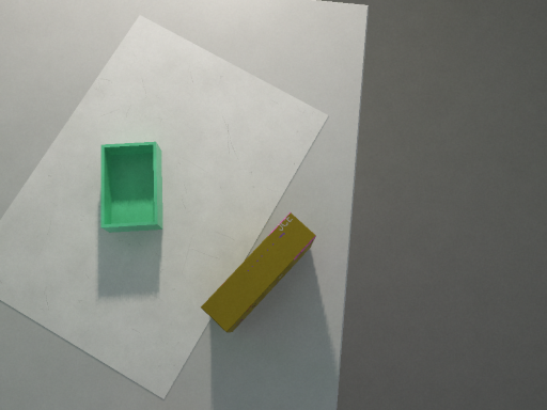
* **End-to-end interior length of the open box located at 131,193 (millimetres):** 97
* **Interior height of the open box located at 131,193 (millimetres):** 33
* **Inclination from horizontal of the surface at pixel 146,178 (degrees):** 0
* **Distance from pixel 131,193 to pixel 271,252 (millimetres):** 219
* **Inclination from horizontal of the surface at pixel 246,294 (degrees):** 0
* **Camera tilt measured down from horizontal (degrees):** 78
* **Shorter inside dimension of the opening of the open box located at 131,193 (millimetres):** 61
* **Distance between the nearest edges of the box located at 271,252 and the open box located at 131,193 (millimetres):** 113
